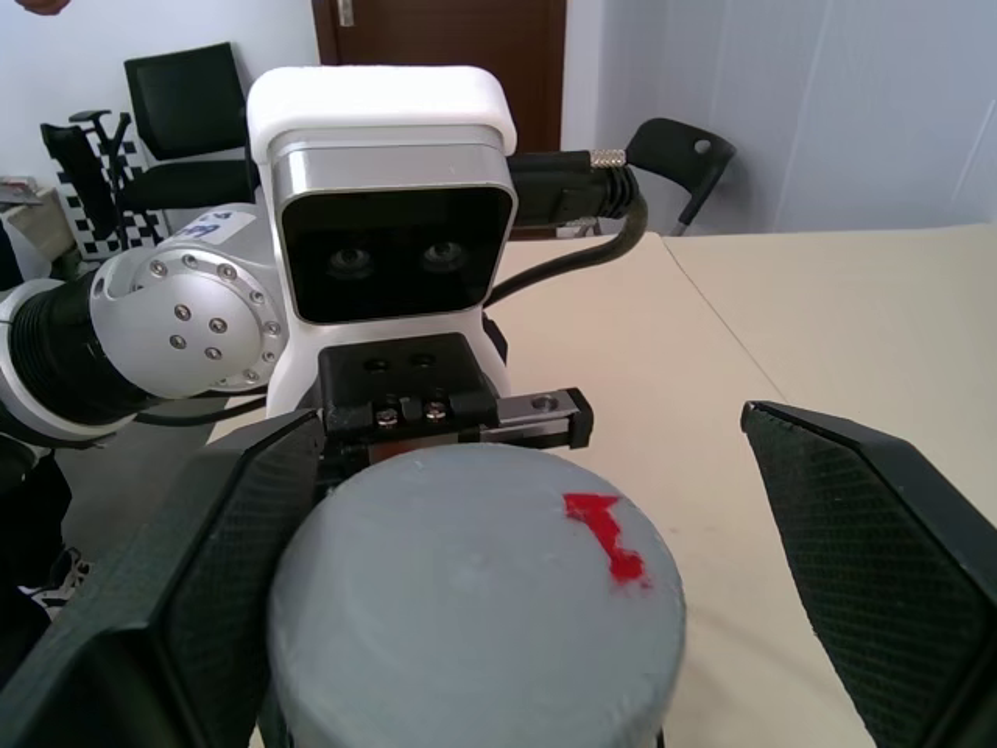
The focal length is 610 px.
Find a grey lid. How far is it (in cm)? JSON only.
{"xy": [452, 614], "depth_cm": 6.7}
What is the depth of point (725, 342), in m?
0.474
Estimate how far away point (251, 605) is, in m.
0.067
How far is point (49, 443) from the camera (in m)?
0.248
